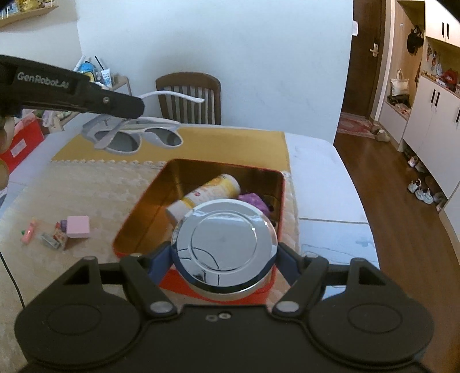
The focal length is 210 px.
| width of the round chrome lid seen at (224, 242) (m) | 0.060 |
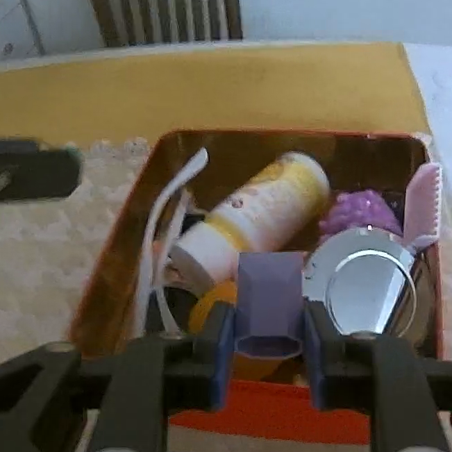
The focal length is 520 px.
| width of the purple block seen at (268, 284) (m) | 0.018 |
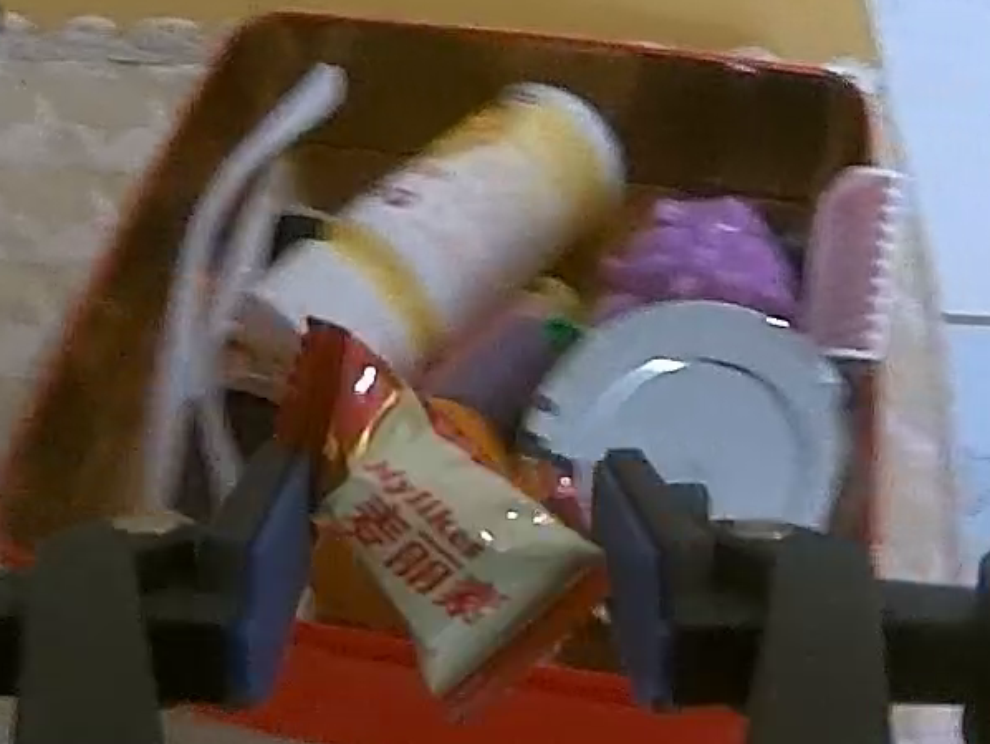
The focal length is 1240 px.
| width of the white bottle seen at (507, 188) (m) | 0.043 |
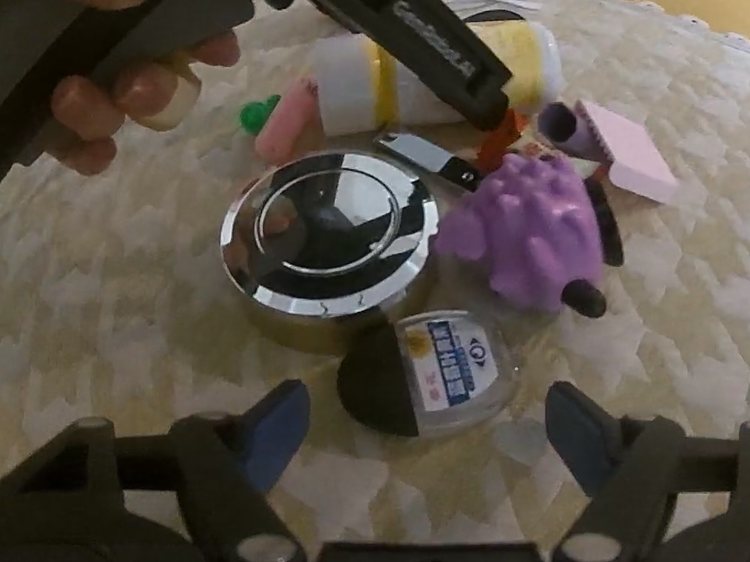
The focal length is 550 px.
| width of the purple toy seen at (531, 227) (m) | 0.051 |
